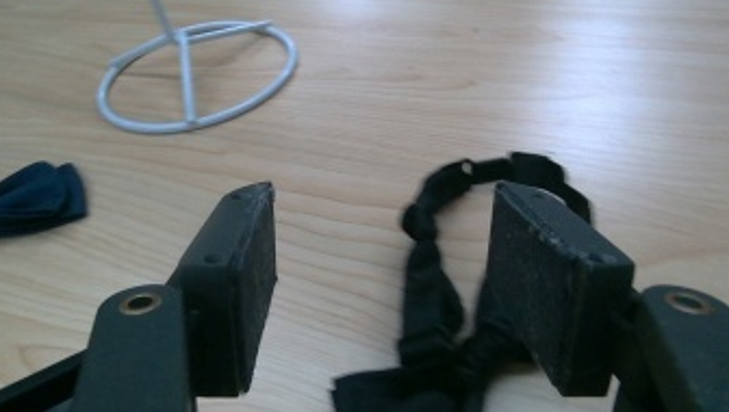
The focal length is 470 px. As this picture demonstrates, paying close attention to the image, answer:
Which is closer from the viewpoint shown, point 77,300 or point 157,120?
point 77,300

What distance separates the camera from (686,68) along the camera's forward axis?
27.3cm

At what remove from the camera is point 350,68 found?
306mm

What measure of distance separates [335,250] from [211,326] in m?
0.134

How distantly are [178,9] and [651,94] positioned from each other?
1.196ft

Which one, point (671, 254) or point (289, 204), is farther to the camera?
point (289, 204)

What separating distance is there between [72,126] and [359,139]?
0.186 m

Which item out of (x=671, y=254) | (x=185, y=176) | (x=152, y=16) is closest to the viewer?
(x=671, y=254)

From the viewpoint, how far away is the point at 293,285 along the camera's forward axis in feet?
0.642

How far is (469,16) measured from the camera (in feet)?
1.117

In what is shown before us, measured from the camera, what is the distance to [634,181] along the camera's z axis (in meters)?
0.218

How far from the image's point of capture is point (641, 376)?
68 mm

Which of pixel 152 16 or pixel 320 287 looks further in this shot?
pixel 152 16

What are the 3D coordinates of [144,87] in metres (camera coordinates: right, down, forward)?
(-0.150, -0.081, 0.313)

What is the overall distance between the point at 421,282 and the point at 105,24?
38.1 centimetres

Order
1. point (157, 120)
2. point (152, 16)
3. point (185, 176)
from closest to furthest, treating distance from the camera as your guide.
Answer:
point (185, 176)
point (157, 120)
point (152, 16)

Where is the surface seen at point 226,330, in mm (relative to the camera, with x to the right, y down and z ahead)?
(-21, 19, 73)

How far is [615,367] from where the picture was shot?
0.074 metres

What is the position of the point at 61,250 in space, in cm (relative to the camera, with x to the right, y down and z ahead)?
(-14.4, 2.1, 21.8)

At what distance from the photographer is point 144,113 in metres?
0.292

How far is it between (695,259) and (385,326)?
0.124 meters

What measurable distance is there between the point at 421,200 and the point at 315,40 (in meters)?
0.197

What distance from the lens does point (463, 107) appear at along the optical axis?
10.48 inches
